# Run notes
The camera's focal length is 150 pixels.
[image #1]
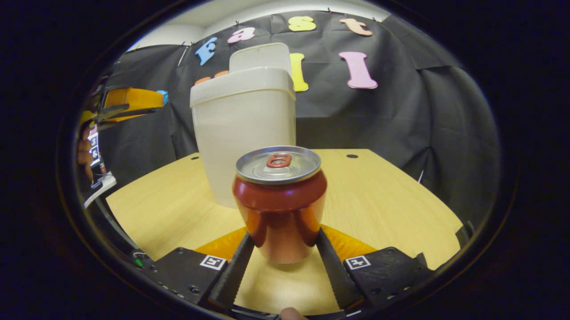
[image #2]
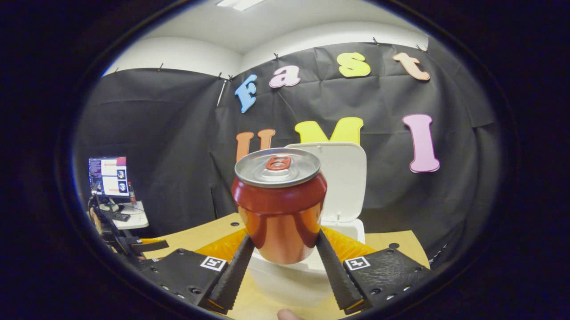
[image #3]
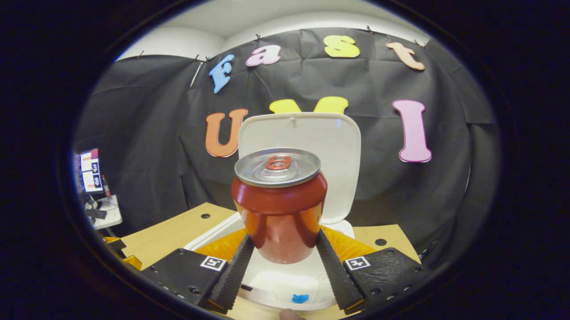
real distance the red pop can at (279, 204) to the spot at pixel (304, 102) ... 59 cm
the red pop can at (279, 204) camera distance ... 7 cm
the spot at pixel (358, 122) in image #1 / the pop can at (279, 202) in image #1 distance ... 71 cm
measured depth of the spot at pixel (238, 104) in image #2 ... 99 cm
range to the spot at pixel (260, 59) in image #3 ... 62 cm
